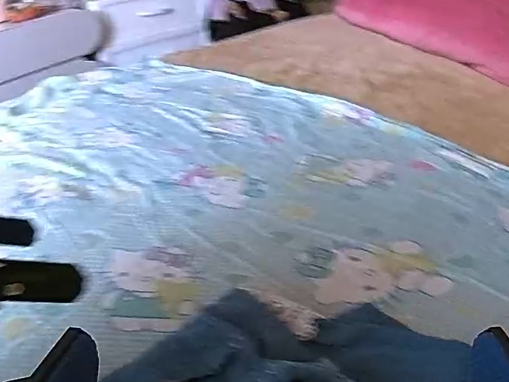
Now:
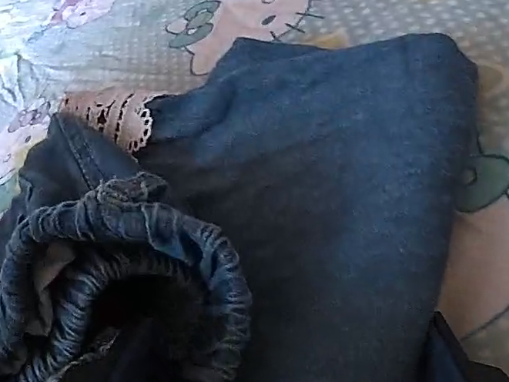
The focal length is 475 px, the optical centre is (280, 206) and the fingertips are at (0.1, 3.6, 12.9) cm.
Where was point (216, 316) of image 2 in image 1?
out of view
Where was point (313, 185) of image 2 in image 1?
out of view
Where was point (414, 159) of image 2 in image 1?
out of view
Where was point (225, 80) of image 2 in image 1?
[360, 327]
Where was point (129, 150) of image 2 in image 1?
[295, 337]
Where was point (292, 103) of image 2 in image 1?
[394, 352]
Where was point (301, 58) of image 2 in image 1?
[401, 332]
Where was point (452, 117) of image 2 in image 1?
out of view
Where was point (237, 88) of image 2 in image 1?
[366, 334]
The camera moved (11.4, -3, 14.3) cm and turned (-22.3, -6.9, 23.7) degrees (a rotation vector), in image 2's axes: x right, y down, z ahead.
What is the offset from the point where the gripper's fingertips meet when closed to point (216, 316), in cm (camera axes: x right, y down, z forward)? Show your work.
Same point in image 1: out of view, so can't triangulate
Depth ≈ 10.6 cm
Right of the camera = (x - centre x) * depth / focal length = (216 - 280) * 10.6 / 475 = -1.4 cm
Down from the camera = (y - centre y) * depth / focal length = (316 - 206) * 10.6 / 475 = 2.5 cm
From the fingertips = (right, down, depth) - fingertips = (-1.4, 2.5, 10.6) - (0.1, 3.6, 12.9) = (-1.5, -1.1, -2.3) cm
Between the fingers? maybe
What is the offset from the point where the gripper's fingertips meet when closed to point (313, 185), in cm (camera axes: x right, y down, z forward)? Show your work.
Same point in image 1: out of view, so can't triangulate
Depth ≈ 13.1 cm
Right of the camera = (x - centre x) * depth / focal length = (313 - 280) * 13.1 / 475 = 0.9 cm
Down from the camera = (y - centre y) * depth / focal length = (185 - 206) * 13.1 / 475 = -0.6 cm
From the fingertips = (right, down, depth) - fingertips = (0.9, -0.6, 13.1) - (0.1, 3.6, 12.9) = (0.8, -4.2, 0.2) cm
Between the fingers? no
